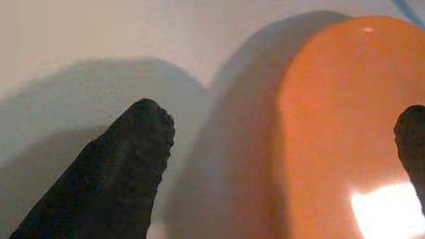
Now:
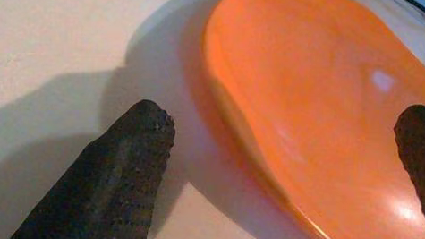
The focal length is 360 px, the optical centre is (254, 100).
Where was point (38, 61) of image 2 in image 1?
hidden
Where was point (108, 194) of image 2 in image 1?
on the gripper
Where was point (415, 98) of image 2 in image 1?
out of view
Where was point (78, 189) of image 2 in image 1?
on the gripper
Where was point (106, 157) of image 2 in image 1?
on the gripper
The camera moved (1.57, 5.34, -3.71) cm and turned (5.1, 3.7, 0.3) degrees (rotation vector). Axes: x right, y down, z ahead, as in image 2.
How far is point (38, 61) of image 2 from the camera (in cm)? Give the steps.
Match in image 1: hidden, so can't triangulate
Estimated depth ≈ 12.5 cm
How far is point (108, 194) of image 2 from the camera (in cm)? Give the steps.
Match in image 1: it moves with the camera, so can't triangulate
Estimated depth ≈ 6.3 cm
